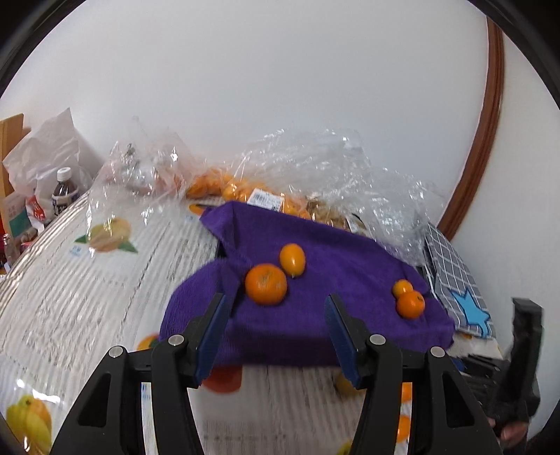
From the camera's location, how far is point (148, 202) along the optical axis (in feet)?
0.81

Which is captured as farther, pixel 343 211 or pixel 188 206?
pixel 343 211

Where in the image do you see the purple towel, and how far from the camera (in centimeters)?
(325, 280), 27.6 centimeters

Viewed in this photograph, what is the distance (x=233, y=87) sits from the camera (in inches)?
13.73

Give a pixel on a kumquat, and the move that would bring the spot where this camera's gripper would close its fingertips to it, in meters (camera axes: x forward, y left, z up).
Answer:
(292, 260), offset (0.119, -0.019, 0.015)

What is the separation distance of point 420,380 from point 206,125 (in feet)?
1.60

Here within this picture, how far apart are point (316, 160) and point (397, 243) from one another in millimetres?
234

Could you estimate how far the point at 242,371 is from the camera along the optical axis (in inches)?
5.77

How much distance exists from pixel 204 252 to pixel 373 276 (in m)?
0.26

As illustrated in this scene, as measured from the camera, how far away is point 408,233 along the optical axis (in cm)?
38.4

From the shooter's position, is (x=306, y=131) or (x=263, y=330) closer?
(x=263, y=330)

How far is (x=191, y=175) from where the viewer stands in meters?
0.30

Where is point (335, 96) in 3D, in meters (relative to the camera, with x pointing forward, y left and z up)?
(0.381, -0.131, 0.323)

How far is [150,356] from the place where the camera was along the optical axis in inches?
2.60

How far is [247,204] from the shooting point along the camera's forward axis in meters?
0.31

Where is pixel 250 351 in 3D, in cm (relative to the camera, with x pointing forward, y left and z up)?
(14.8, 2.0, -8.2)

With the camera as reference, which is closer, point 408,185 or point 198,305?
point 198,305

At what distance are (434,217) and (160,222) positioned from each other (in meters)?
0.79

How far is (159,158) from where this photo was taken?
26.8cm

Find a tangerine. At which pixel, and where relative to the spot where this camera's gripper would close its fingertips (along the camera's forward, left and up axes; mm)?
(265, 284), offset (65, 10, -3)
